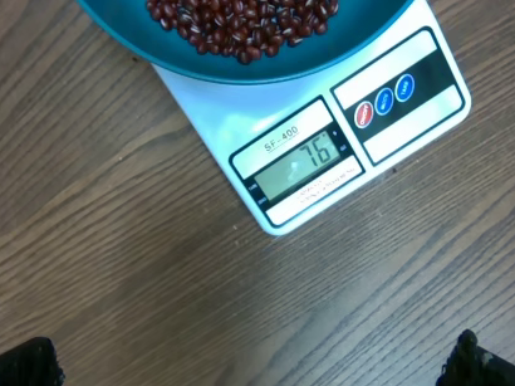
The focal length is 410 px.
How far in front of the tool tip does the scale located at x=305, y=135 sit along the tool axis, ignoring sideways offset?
175 millimeters

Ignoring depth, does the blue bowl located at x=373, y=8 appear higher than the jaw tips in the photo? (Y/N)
Y

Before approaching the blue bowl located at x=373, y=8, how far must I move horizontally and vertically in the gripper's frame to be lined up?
right 54 millimeters, up 77 millimeters

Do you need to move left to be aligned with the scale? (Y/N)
N

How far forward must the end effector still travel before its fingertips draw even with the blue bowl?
143 millimeters

